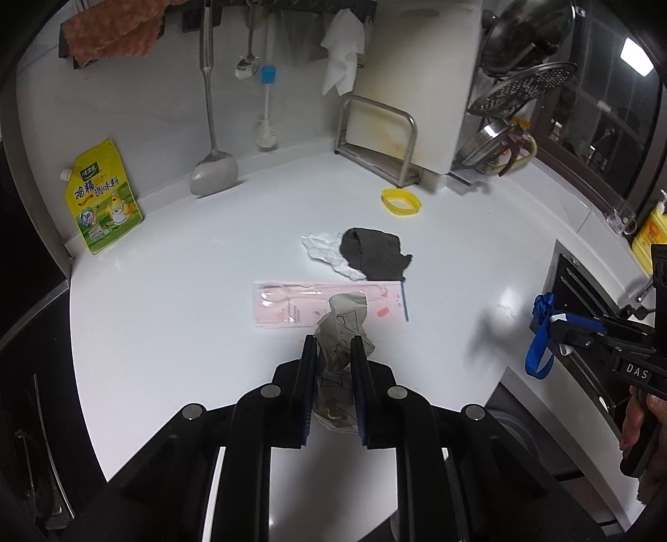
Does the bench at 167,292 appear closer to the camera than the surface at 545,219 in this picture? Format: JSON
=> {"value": true}
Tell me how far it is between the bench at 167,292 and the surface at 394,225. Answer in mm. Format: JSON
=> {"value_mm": 376}
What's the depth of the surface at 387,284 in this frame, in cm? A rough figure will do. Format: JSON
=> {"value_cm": 32}
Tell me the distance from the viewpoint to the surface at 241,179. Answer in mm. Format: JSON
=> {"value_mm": 487}
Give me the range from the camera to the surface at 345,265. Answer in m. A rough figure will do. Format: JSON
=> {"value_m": 0.34}
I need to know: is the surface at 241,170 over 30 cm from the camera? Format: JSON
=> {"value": true}
